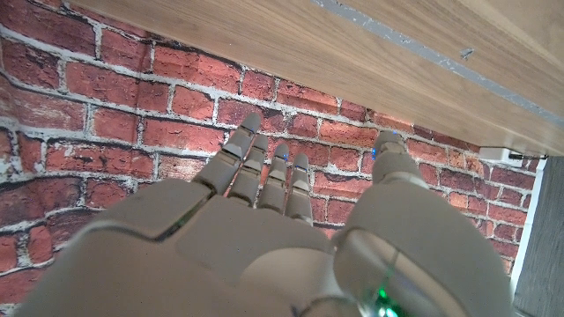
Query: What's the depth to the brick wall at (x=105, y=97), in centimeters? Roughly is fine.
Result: About 41 centimeters
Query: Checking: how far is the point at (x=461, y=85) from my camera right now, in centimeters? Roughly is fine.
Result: About 35 centimeters
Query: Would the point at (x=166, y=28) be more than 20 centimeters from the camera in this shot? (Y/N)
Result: Y
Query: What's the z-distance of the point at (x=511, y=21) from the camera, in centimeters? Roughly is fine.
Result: About 21 centimeters
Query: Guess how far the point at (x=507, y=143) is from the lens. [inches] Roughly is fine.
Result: About 26 inches
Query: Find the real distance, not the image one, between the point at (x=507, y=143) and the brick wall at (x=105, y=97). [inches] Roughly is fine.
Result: About 45 inches
